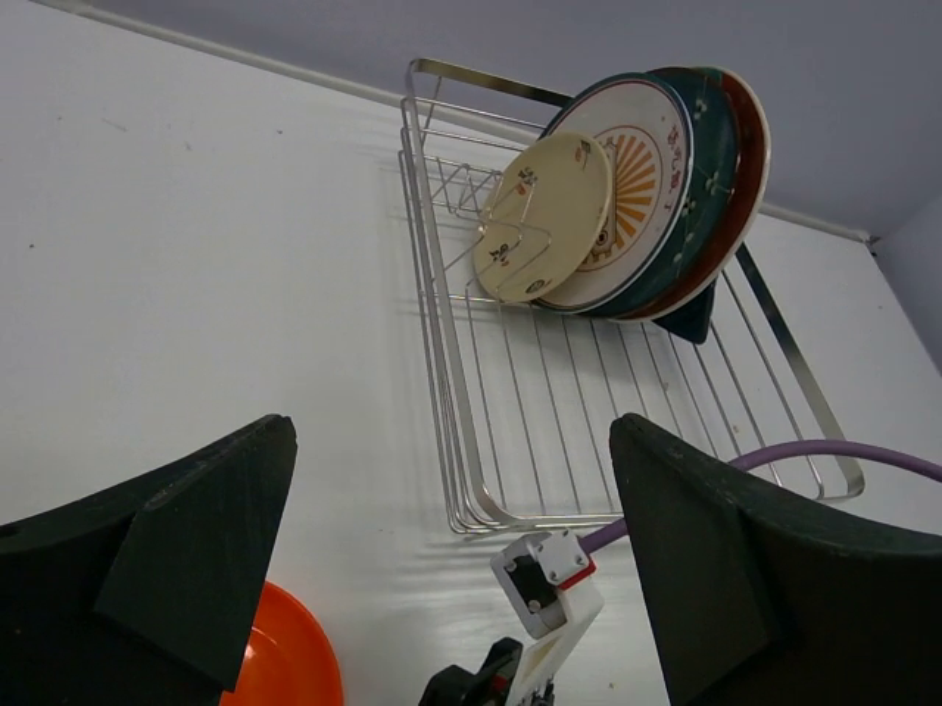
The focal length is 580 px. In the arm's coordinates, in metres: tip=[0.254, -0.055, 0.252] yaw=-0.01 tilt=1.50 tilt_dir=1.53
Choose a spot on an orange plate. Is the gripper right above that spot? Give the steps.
Orange plate: at (289, 665)
Spot straight below the gripper: (321, 610)
Error right in the image: about -0.014 m
Error up in the image: about -0.030 m
Image right, in the arm's axes = (cos(yaw), sin(yaw)) = (cos(-0.01), sin(-0.01)) = (1.000, -0.010)
Image up, in the arm's axes = (-sin(yaw), cos(yaw)) = (0.010, 1.000)
Move = error right * image right + error up * image up = -0.014 * (1.000, -0.010) + (-0.030) * (0.010, 1.000) = (-0.014, -0.030) m
Target = tip + move = (0.254, -0.055) + (-0.014, -0.030) = (0.240, -0.085) m
Distance to move = sqrt((-0.014)^2 + (-0.030)^2) = 0.033 m
Lined up (within 0.02 m)? 0.033 >= 0.02, so no
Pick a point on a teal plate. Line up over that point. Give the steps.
Teal plate: at (708, 106)
Spot straight below the gripper: (321, 610)
Error right in the image: about 0.200 m
Error up in the image: about 0.312 m
Image right, in the arm's axes = (cos(yaw), sin(yaw)) = (cos(-0.01), sin(-0.01)) = (1.000, -0.010)
Image up, in the arm's axes = (-sin(yaw), cos(yaw)) = (0.010, 1.000)
Move = error right * image right + error up * image up = 0.200 * (1.000, -0.010) + 0.312 * (0.010, 1.000) = (0.203, 0.310) m
Target = tip + move = (0.254, -0.055) + (0.203, 0.310) = (0.457, 0.255) m
Distance to move = sqrt(0.203^2 + 0.310^2) = 0.371 m
Lined up to begin with (within 0.02 m)? 0.371 >= 0.02, so no
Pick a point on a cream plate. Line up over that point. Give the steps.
Cream plate: at (545, 214)
Spot straight below the gripper: (321, 610)
Error right in the image: about 0.129 m
Error up in the image: about 0.303 m
Image right, in the arm's axes = (cos(yaw), sin(yaw)) = (cos(-0.01), sin(-0.01)) = (1.000, -0.010)
Image up, in the arm's axes = (-sin(yaw), cos(yaw)) = (0.010, 1.000)
Move = error right * image right + error up * image up = 0.129 * (1.000, -0.010) + 0.303 * (0.010, 1.000) = (0.132, 0.302) m
Target = tip + move = (0.254, -0.055) + (0.132, 0.302) = (0.386, 0.247) m
Distance to move = sqrt(0.132^2 + 0.302^2) = 0.330 m
Lined up to begin with (within 0.02 m)? 0.330 >= 0.02, so no
